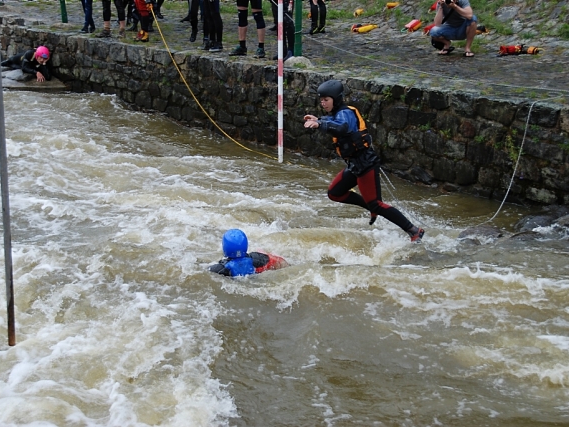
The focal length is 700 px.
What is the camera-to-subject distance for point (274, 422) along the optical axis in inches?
156

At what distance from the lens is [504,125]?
7457mm

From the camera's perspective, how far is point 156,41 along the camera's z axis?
12977 millimetres

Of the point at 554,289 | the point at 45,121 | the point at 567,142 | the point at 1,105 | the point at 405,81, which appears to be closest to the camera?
the point at 1,105

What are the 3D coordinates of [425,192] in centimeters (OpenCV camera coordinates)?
(165, -25, 818)

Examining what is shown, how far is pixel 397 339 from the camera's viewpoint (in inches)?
187

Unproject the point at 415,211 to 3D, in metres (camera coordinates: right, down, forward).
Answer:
(1.42, -0.02, 7.58)

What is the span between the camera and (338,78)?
29.7 ft

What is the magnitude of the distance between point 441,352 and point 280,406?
3.83 ft

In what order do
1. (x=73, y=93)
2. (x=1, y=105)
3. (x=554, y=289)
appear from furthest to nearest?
(x=73, y=93) > (x=554, y=289) > (x=1, y=105)

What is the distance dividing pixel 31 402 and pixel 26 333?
935 millimetres

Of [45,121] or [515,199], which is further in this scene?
[45,121]

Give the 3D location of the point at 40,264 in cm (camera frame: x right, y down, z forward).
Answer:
(-212, 44, 607)

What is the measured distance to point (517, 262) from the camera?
584 cm

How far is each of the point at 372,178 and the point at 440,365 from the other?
7.52 feet

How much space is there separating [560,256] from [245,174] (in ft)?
14.2

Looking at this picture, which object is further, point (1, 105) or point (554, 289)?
point (554, 289)

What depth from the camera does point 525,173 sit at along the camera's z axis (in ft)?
24.1

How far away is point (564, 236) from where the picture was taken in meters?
6.39

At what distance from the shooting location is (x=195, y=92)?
37.4 ft

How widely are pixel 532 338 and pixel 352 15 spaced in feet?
36.9

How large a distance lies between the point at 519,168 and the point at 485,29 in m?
5.09

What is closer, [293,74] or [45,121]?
[293,74]
